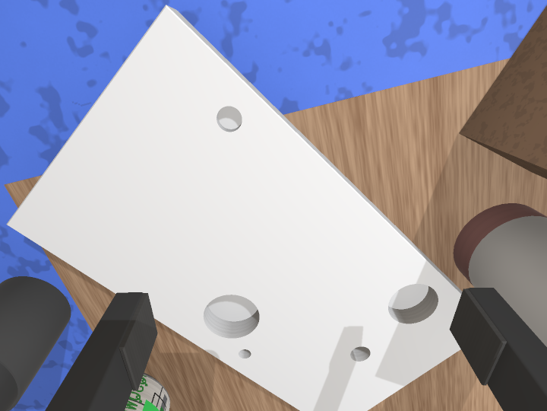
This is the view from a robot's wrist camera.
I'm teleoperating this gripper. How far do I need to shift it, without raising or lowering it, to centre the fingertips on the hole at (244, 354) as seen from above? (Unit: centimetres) About 8.2 centimeters.
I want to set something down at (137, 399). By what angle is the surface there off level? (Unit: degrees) About 90°.
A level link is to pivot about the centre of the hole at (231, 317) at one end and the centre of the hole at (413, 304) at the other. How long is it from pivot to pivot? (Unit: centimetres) About 9.3 centimeters.
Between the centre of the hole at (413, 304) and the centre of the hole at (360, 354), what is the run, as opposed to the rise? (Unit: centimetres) About 4.1 centimeters.
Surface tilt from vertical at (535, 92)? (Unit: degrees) About 0°.
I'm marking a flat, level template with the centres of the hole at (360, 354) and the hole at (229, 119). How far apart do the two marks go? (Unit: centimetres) About 14.3 centimeters.
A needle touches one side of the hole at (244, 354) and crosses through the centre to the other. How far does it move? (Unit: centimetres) About 0.7 centimeters.
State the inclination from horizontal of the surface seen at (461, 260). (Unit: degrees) About 90°.
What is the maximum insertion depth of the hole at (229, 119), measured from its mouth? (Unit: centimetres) About 0.5 centimeters.
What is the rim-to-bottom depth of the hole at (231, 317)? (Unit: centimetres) About 1.3 centimeters.
